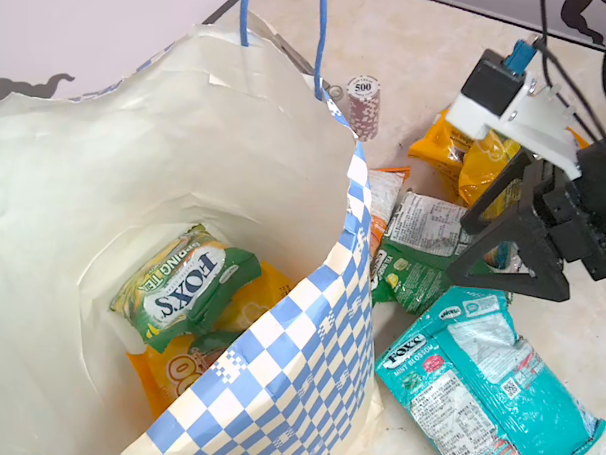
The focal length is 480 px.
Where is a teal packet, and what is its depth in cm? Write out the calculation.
Location: (488, 401)
Edge pixels: (431, 438), (537, 355)
Size in the image = √((537 - 431)² + (438 - 355)²) = 135 px
True size ≈ 11.5 cm
Distance = focal length × true size / size in the image = 480 × 11.5 / 135 = 40.9 cm
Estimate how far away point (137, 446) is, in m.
0.191
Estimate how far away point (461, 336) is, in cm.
42.7
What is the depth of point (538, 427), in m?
0.389
